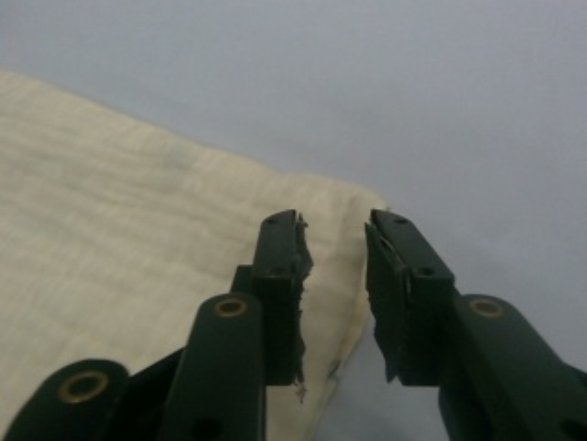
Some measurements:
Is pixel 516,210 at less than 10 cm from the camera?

no

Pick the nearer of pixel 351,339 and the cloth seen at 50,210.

pixel 351,339

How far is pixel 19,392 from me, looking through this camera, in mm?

112 mm

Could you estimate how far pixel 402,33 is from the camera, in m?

0.188 m

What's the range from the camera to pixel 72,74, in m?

0.194 m

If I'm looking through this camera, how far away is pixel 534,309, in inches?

4.8 in

